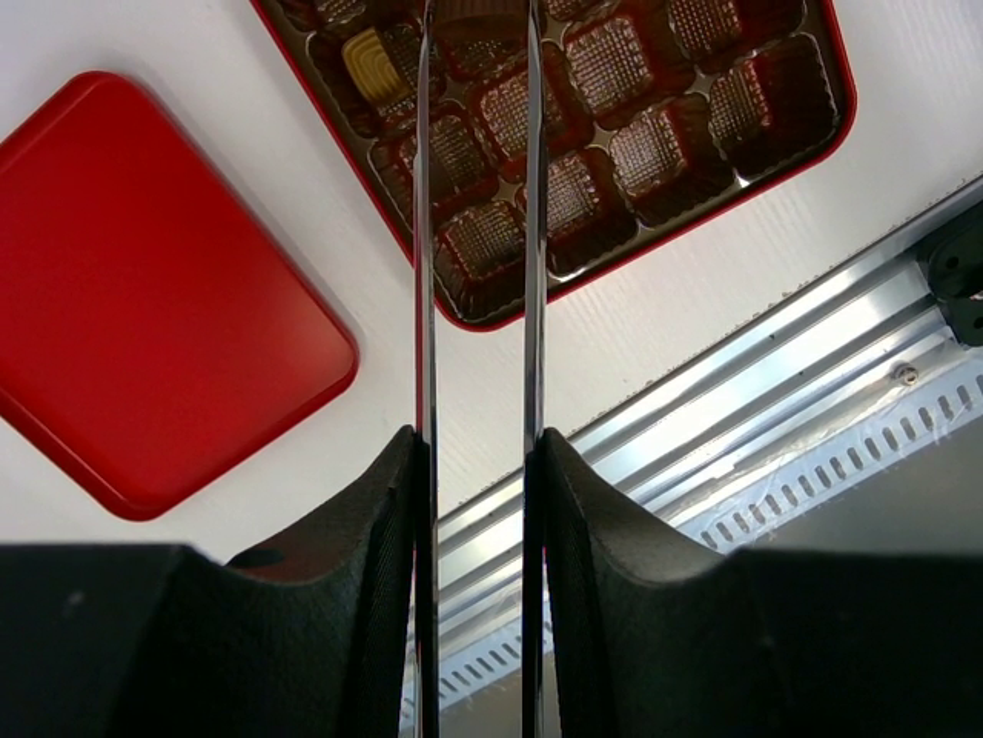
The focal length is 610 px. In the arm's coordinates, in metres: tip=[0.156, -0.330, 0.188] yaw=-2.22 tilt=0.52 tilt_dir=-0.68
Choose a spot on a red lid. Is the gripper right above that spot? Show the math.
Red lid: pixel (165, 342)
Spot straight below the gripper: (477, 315)
Gap right in the image ~ -0.166 m
Gap up in the image ~ -0.028 m
Image right, in the arm's axes = (cos(yaw), sin(yaw)) = (cos(-2.22), sin(-2.22)) = (-0.605, -0.797)
Image up, in the arm's axes = (-sin(yaw), cos(yaw)) = (0.797, -0.605)
Move = gap right * image right + gap up * image up = -0.166 * (-0.605, -0.797) + (-0.028) * (0.797, -0.605) = (0.078, 0.149) m
Target = tip + move = (0.156, -0.330) + (0.078, 0.149) = (0.234, -0.181) m
Distance to move = sqrt(0.078**2 + 0.149**2) = 0.168 m
Lined up (within 0.02 m)? 0.168 >= 0.02, so no
